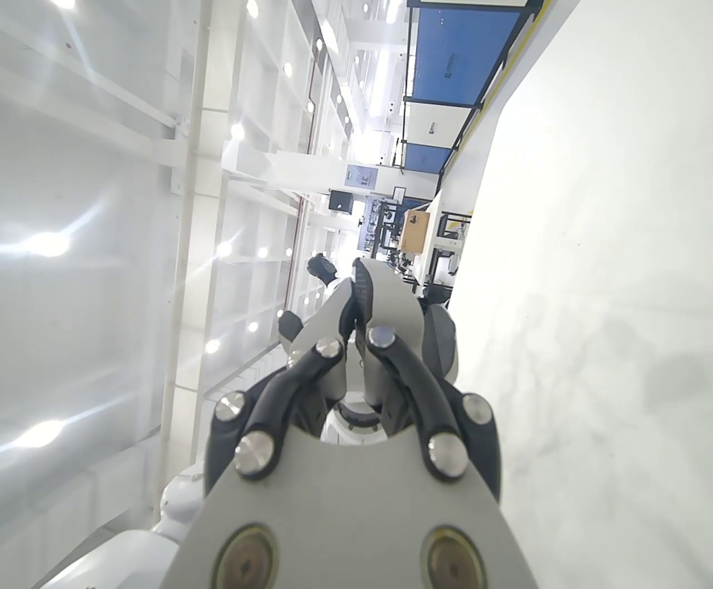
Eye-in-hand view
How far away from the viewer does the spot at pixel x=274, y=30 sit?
It's 3900 millimeters away.
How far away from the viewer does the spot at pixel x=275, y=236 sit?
It's 4932 millimeters away.
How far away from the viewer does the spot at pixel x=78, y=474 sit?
It's 2837 millimeters away.
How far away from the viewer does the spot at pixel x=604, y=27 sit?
It's 240 millimeters away.
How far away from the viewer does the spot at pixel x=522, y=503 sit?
It's 227 millimeters away.
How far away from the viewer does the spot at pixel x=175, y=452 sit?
It's 3534 millimeters away.
